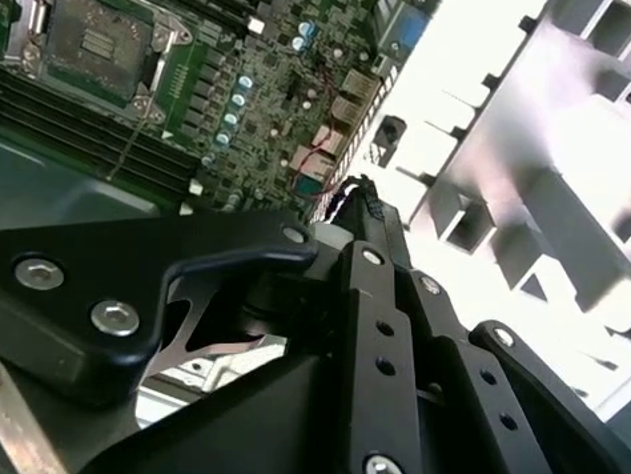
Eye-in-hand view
Say the depth of the point at (x=87, y=341).
=> Roughly 2.8 inches.
What is the distance between the point at (x=168, y=68) and the point at (x=87, y=341), measured point to point?
=> 11.6 inches or so.
how far away is the point at (x=485, y=129) from the camera in this shot
=> 14.0 inches, roughly.
What distance is the point at (x=168, y=68) from the camera at?
=> Around 13.2 inches.
Who's farther from the camera here, the point at (x=33, y=92) or the point at (x=0, y=388)?
=> The point at (x=33, y=92), it's more distant.
